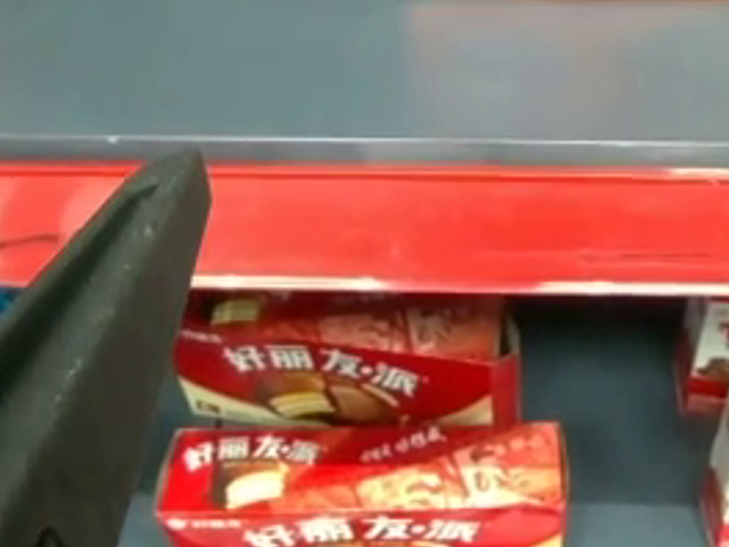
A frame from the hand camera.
- which nearer point (x=630, y=31) vs point (x=310, y=529): point (x=630, y=31)
- which nearer point (x=73, y=302) vs point (x=296, y=269): point (x=73, y=302)
- which nearer point (x=48, y=437) vs point (x=457, y=9): point (x=48, y=437)
- point (x=575, y=1) depth estimate (centimeters): 32.8
- real distance point (x=457, y=9) to point (x=575, y=1) (centimeters): 4.5
- point (x=630, y=31) to point (x=296, y=269) straight line (centimeters): 14.4
